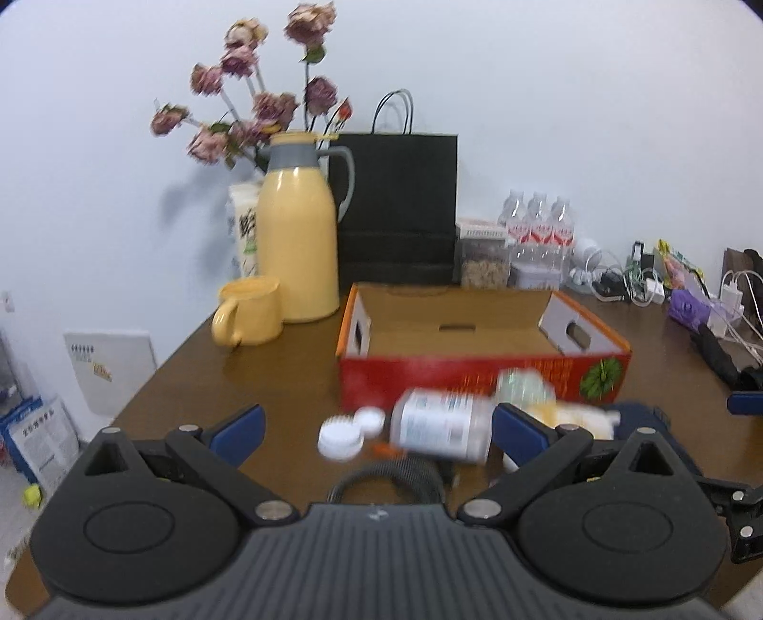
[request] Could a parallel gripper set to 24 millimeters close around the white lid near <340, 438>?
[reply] No
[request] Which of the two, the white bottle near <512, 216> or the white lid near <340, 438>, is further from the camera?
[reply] The white bottle lies farther out.
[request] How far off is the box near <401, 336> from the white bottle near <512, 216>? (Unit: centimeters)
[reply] About 44.3 centimeters apart.
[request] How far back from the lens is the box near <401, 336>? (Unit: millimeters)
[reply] I'd say 527 millimeters.
